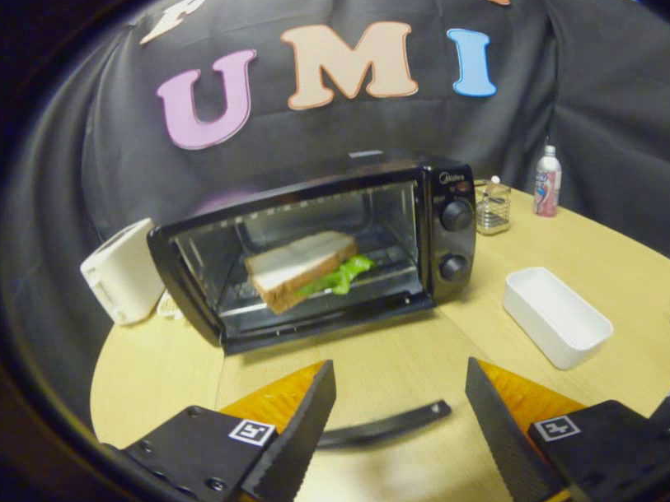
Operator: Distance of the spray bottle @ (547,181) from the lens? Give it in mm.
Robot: About 428 mm from the camera.
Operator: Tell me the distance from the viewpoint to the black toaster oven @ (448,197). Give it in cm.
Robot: Close to 23 cm.
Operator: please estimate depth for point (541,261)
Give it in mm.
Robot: The camera is 339 mm from point (541,261).
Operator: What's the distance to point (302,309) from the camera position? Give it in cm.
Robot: Looks like 28 cm.
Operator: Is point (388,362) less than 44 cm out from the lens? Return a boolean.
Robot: true
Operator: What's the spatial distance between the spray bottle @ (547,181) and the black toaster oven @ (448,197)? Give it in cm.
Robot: Looks like 41 cm.
